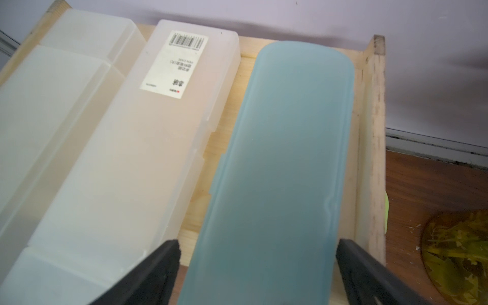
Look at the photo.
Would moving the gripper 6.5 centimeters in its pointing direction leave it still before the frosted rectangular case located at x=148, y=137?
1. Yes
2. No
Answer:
2
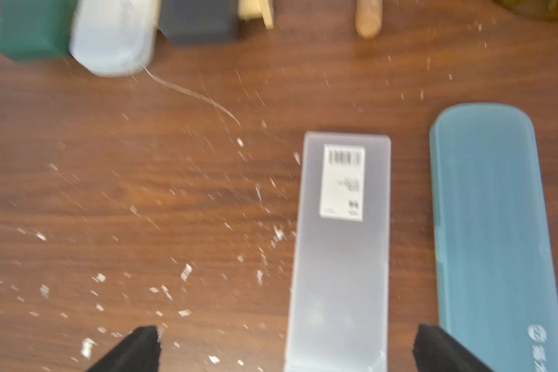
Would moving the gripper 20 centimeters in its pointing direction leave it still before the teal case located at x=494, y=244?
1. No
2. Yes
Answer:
1
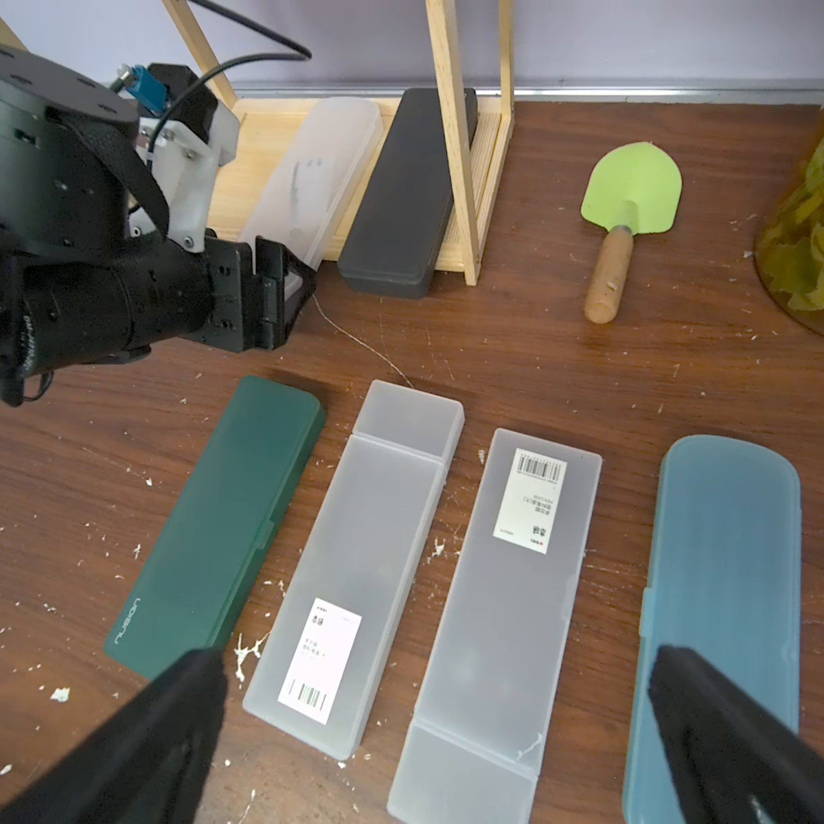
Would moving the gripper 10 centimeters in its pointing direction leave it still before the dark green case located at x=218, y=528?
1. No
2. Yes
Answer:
2
